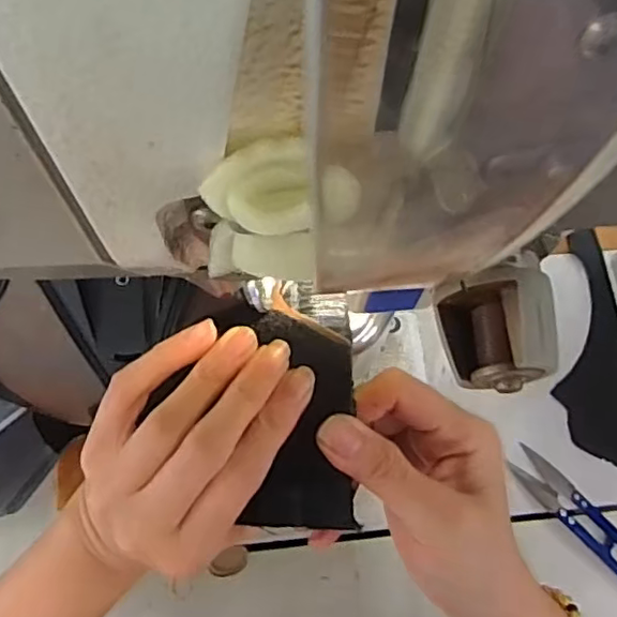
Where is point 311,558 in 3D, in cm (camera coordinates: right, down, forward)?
(0.2, 15.6, 39.5)

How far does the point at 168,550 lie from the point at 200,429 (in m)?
0.048

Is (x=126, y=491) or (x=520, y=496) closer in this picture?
(x=126, y=491)

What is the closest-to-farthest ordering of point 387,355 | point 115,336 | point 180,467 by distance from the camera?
point 180,467, point 115,336, point 387,355

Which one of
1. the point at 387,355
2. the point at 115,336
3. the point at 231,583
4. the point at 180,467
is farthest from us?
the point at 387,355

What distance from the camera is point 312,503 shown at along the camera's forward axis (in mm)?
247

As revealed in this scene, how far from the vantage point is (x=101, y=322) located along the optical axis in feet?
0.837

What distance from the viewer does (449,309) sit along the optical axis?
11.8 centimetres

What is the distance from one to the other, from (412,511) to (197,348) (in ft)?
0.327

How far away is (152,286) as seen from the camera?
9.91 inches

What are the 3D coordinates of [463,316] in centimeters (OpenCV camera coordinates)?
(2.9, 0.2, 11.9)

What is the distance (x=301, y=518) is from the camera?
24.7 centimetres

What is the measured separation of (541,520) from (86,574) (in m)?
0.277

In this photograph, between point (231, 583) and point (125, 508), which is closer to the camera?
point (125, 508)

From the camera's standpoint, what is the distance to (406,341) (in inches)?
17.39

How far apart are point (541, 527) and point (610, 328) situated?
0.499 ft

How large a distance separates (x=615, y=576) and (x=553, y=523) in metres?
0.046

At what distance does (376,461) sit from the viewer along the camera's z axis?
0.765ft

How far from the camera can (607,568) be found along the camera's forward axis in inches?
15.35

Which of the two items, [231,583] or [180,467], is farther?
[231,583]

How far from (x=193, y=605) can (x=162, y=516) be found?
0.188m

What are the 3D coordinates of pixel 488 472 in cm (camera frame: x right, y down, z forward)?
(7.0, 6.4, 24.6)

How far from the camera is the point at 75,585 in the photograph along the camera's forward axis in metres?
0.282
